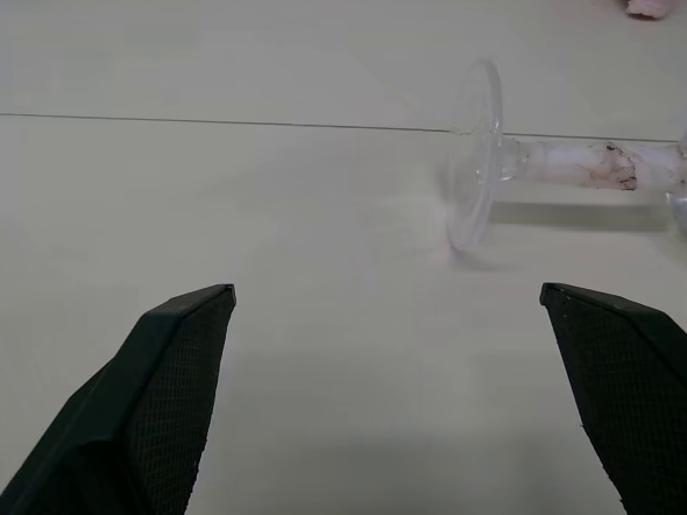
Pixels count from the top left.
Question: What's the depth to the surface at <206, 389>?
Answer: 85 mm

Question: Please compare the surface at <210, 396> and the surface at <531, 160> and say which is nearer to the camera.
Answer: the surface at <210, 396>

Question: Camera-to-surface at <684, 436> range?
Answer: 63 mm

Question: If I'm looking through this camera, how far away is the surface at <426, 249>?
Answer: 200 mm

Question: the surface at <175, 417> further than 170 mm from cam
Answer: nope

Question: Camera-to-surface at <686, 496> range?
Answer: 62 mm

